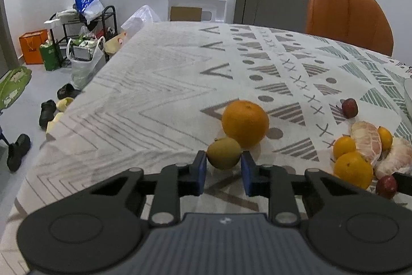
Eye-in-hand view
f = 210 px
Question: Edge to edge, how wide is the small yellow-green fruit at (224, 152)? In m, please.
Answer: roughly 0.025 metres

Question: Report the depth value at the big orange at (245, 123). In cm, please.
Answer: roughly 17.7 centimetres

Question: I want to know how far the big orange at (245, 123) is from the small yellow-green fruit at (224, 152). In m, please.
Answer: roughly 0.040 metres

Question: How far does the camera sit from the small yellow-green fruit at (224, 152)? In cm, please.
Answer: roughly 14.6 centimetres

